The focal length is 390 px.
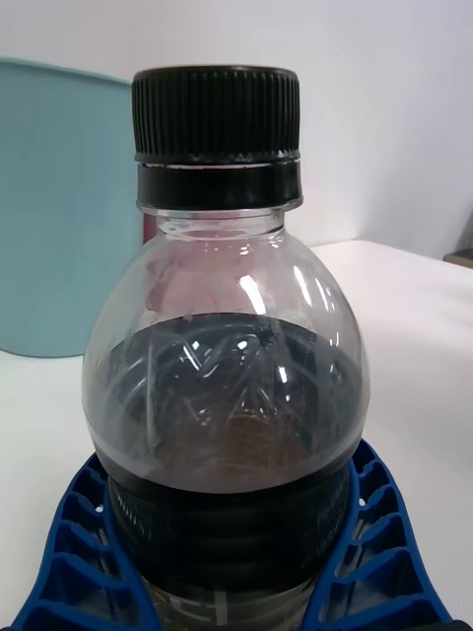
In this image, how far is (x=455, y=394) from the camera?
0.350 meters

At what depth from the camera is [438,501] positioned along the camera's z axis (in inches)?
9.34

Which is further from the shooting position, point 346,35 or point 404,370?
point 346,35

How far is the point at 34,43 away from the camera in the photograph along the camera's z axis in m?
0.365

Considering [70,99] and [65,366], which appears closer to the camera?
[70,99]

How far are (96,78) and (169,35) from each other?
9.69 inches

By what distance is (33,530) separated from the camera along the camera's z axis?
0.193 meters

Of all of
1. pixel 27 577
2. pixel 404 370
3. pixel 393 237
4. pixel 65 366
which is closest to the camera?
pixel 27 577

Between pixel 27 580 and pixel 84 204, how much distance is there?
0.789ft

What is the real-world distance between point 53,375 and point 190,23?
0.433 metres

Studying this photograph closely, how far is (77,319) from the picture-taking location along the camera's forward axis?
1.088 feet

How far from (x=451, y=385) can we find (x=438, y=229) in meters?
1.071

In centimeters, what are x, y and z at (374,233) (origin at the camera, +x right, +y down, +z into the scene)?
(35.3, -21.3, 97.6)

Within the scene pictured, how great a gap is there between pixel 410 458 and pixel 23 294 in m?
0.319

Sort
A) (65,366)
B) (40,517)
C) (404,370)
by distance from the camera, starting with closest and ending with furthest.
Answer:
1. (40,517)
2. (65,366)
3. (404,370)

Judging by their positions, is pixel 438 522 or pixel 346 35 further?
pixel 346 35

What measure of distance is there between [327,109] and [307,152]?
8.1cm

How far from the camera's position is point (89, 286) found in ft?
1.068

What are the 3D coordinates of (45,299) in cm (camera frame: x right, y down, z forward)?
(-15.4, -1.5, 31.4)

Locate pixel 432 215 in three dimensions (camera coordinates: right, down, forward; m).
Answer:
(0.606, -0.314, 1.184)

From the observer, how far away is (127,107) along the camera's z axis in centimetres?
29.3

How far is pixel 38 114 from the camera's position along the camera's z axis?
0.257 m

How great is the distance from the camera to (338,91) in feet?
2.231
